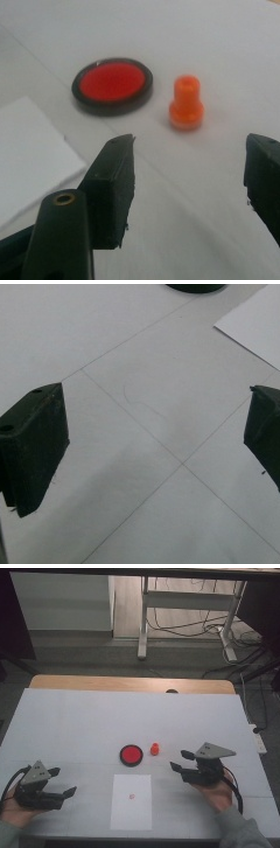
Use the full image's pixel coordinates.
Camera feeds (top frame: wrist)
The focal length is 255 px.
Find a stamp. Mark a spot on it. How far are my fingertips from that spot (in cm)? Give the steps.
Where the fingertips would meet: pixel (187, 154), depth ≈ 11.2 cm
Stamp: pixel (187, 104), depth ≈ 18.4 cm
Ahead = object depth − fingertip depth = 18.4 − 11.2 = 7.2 cm
Right of the fingertips ≈ 0.5 cm
Down from the fingertips ≈ -3.2 cm
Distance = √(ahead² + right² + down²) = √(7.2² + 0.5² + (-3.2)²) = 7.9 cm
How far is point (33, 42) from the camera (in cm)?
29.2
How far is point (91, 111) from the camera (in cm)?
20.9
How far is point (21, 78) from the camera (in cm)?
24.5
